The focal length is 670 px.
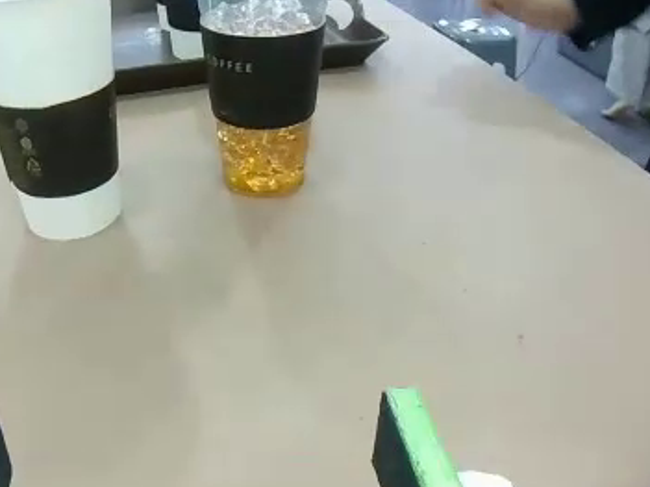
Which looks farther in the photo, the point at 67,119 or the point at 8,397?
the point at 67,119

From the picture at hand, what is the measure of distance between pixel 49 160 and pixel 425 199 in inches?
9.28

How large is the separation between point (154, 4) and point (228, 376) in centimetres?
60.6

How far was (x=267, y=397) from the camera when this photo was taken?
0.957 ft

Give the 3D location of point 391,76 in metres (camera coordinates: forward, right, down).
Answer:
(0.611, 0.064, -0.154)

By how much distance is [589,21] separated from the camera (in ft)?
1.912

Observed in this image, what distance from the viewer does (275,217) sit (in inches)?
16.18

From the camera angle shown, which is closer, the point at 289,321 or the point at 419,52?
the point at 289,321

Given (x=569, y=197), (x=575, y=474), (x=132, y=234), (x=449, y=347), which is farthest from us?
(x=569, y=197)

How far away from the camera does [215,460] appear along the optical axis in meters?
0.261

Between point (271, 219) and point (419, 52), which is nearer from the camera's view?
point (271, 219)

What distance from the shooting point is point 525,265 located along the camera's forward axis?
37.8 cm

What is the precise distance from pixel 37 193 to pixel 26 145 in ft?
0.107

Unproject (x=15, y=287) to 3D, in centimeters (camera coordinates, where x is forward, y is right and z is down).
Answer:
(34.3, -17.0, 2.6)

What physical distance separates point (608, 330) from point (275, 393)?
17.6 centimetres

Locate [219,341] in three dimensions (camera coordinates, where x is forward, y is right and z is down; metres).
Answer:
(0.320, -0.050, 0.048)

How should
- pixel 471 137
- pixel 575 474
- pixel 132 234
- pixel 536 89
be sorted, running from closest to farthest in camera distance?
pixel 575 474 → pixel 132 234 → pixel 471 137 → pixel 536 89

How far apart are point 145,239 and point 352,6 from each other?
43.1 centimetres

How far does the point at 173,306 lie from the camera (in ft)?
1.110

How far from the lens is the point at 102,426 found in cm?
27.1

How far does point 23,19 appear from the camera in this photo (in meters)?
0.292

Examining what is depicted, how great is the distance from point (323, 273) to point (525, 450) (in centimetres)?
14.9

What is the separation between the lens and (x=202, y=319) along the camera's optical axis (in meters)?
0.332
